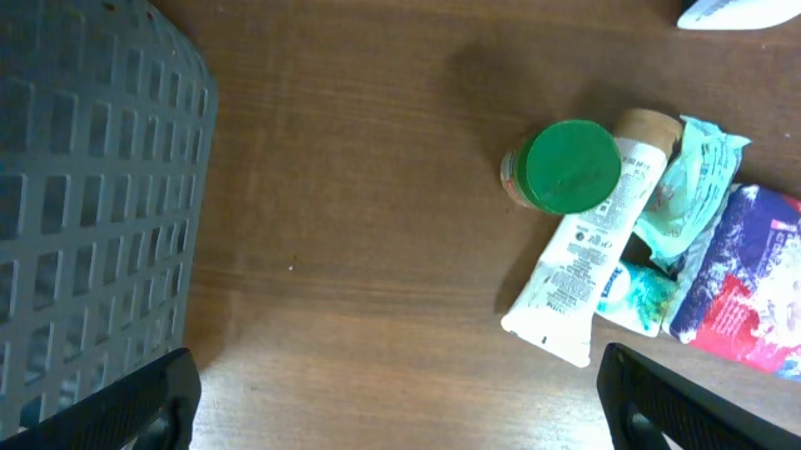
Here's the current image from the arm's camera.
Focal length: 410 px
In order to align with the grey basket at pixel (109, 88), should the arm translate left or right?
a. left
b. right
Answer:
a.
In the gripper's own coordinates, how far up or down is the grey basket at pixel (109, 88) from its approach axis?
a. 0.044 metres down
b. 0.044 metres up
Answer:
b.
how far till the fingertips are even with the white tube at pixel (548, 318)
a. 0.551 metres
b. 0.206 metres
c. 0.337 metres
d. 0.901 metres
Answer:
b.
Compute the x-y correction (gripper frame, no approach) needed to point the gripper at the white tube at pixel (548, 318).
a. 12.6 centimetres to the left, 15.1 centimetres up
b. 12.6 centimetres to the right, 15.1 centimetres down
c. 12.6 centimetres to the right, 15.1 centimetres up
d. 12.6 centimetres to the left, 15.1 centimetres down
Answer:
b.
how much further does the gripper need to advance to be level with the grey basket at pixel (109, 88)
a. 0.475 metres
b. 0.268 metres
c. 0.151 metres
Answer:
c.
